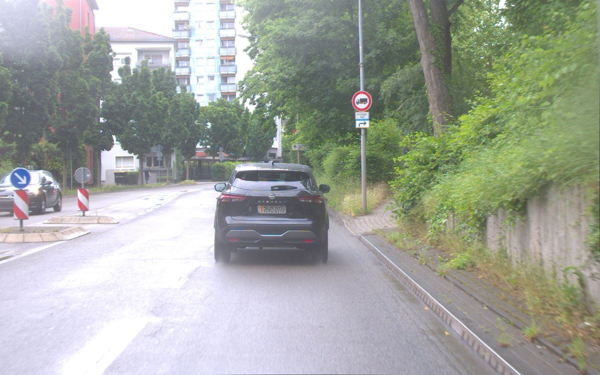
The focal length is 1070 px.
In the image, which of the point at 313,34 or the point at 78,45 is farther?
the point at 78,45

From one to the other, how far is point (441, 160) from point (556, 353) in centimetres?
1202

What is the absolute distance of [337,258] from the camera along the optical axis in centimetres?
1672

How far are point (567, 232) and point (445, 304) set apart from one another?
1.96 metres

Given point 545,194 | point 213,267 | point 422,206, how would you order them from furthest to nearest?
point 422,206
point 213,267
point 545,194

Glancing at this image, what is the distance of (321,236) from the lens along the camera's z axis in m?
16.1

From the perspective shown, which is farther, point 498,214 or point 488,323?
point 498,214

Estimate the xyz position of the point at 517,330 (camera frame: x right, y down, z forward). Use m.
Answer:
(1.89, 1.25, 9.24)

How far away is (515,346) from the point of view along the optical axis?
8399 mm

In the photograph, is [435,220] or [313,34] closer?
[435,220]

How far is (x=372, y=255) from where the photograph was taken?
1831 cm

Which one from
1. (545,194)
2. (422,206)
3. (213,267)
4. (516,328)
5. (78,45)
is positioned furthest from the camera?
(78,45)

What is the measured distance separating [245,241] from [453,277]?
3.77m

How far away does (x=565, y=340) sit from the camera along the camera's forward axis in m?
8.34

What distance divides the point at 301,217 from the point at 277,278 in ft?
3.18

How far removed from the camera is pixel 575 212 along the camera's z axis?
31.8 feet

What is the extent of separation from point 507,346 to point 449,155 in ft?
33.5

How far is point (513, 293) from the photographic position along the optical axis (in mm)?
11067

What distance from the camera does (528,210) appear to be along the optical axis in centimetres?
1138

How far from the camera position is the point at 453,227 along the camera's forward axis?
17.0 metres

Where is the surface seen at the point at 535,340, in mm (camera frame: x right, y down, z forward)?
(1915, 1261, 8648)

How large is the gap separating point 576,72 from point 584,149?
89.7 inches

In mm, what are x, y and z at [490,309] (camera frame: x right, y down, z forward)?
(1903, 1234, 10574)
